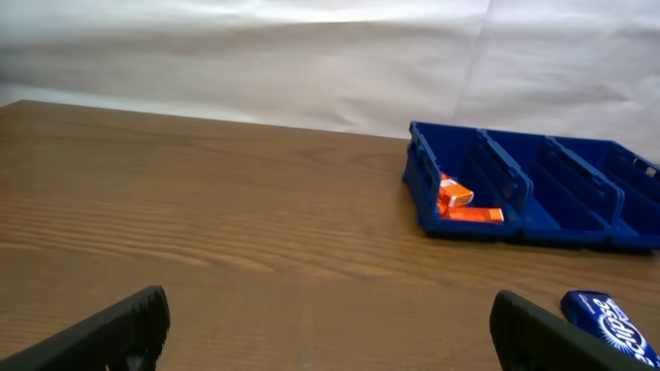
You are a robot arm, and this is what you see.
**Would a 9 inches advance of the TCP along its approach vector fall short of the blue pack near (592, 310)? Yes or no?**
No.

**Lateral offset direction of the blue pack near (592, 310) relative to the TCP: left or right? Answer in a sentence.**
The side of the gripper that the blue pack near (592, 310) is on is the right.

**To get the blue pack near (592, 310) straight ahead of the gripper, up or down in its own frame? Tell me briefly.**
Move down.

